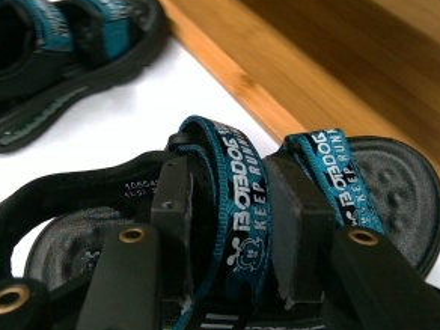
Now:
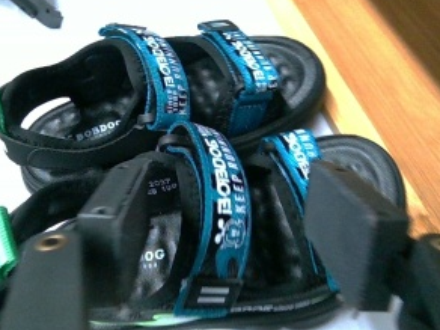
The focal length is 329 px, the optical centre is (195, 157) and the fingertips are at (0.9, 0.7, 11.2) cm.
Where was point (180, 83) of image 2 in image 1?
[58, 17]
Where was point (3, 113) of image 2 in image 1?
out of view
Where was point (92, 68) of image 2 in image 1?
out of view
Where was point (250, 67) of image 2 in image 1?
[105, 2]
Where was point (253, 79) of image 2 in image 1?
[109, 9]
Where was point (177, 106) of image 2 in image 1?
[59, 30]
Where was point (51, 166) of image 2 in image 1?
out of view
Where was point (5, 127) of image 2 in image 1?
out of view
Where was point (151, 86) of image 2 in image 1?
[38, 20]
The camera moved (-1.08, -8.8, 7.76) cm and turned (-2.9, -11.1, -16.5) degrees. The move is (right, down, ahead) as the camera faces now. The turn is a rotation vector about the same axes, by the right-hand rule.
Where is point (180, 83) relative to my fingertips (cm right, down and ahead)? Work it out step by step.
In image 1: (58, 17)
Lens distortion: small
Corrected for the turn = (58, 17) rotated by (2.9, 11.1, 16.5) degrees = (170, -20)
Shift in y = -20 - 83 = -103 px
Pixels from centre = -20 - 157 = -177 px
Depth = (focal length · move down - pixels from centre · move ahead) / shift = (329 · (-8.8) - (-177) · 7.76) / (-103) = (-2895.2 - (-1373.52)) / (-103) = -1521.68 / (-103) = 14.8 cm
Right of the camera = (x - centre x) · depth / focal length = (180 - 195) · 14.8 / 329 = -0.7 cm
Down from the camera = (y - centre y) · depth / focal length = (83 - 157) · 14.8 / 329 = -3.3 cm
Offset = (right, down, depth) - fingertips = (-0.7, -3.3, 14.8) - (0.9, 0.7, 11.2) = (-1.6, -4.0, 3.6) cm
If I closed now, would that point be between the fingertips? no
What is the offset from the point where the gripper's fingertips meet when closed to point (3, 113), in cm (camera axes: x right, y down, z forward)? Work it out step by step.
In image 1: out of view, so can't triangulate
Estimated depth ≈ 13.7 cm
Right of the camera = (x - centre x) · depth / focal length = (3 - 195) · 13.7 / 329 = -8.0 cm
Down from the camera = (y - centre y) · depth / focal length = (113 - 157) · 13.7 / 329 = -1.8 cm
Offset = (right, down, depth) - fingertips = (-8.0, -1.8, 13.7) - (0.9, 0.7, 11.2) = (-8.9, -2.5, 2.5) cm
If I closed now, would that point be between the fingertips? no
